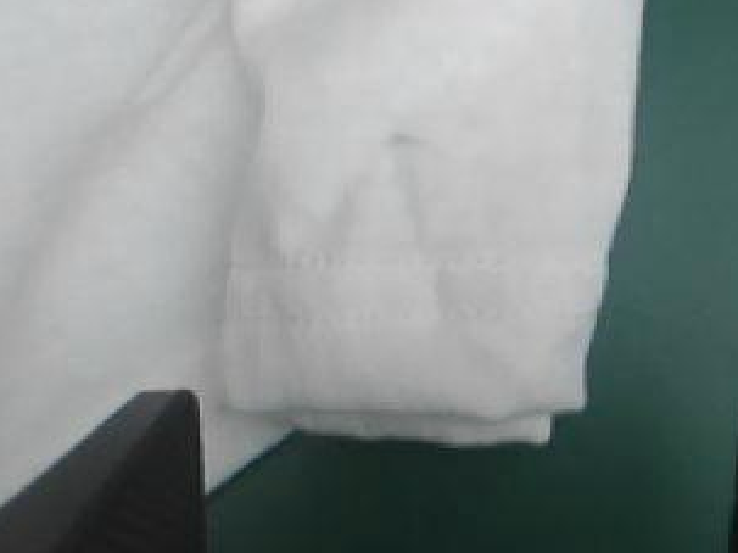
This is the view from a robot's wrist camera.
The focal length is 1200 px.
Q: So how far away from us is the spot at pixel (149, 69) in this picture?
A) 99mm
B) 192mm
C) 374mm
D) 51mm
A: B) 192mm
Q: Quick one: how much further out is the spot at pixel (81, 420) than the spot at pixel (415, 339)?
A) 31mm
B) 67mm
A: A) 31mm
Q: Depth-wise, the spot at pixel (137, 415) or the spot at pixel (235, 344): which comes first?
A) the spot at pixel (137, 415)
B) the spot at pixel (235, 344)
A: A) the spot at pixel (137, 415)
Q: How far does the camera sit from the spot at pixel (532, 176)?
A) 276mm
B) 163mm
C) 97mm
D) 467mm
A: B) 163mm
Q: What's the camera's distance to the spot at pixel (407, 366)?
A) 80mm
B) 159mm
A: B) 159mm
Q: How far are the spot at pixel (81, 420) and the spot at pixel (149, 69) from each other?
A) 28mm
B) 55mm
A: B) 55mm
Q: how far is the spot at pixel (137, 415) from the spot at pixel (415, 339) in real life
A) 73mm
B) 36mm
C) 26mm
D) 52mm
A: D) 52mm
